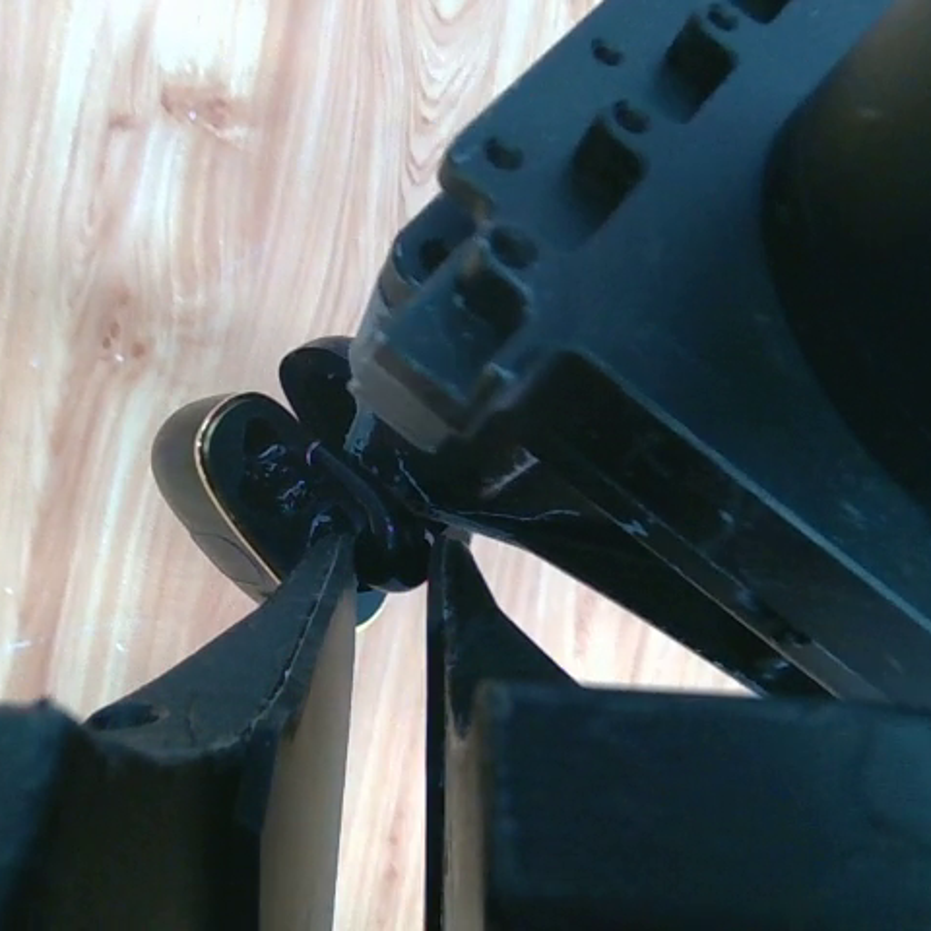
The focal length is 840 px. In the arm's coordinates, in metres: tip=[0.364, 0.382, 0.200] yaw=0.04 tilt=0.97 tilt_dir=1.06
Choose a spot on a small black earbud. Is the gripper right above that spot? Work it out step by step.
Small black earbud: pixel (385, 526)
Where the gripper would land: (89, 473)
Offset right in the picture ≈ 0.000 m
Offset up in the picture ≈ 0.007 m (measured parallel to the ground, though from here the point appears below the landing spot)
Picture right, in the arm's axes = (cos(yaw), sin(yaw)) = (cos(0.04), sin(0.04)) = (0.999, 0.040)
Picture up, in the arm's axes = (-sin(yaw), cos(yaw)) = (-0.040, 0.999)
Move = offset right · picture right + offset up · picture up = 0.000 · (0.999, 0.040) + 0.007 · (-0.040, 0.999) = (0.000, 0.007) m
Goal = tip + move = (0.364, 0.382) + (0.000, 0.007) = (0.364, 0.389) m
Length of the move = √(0.000² + 0.007²) = 0.007 m
Lined up (within 0.02 m)? 0.007 < 0.02, so yes
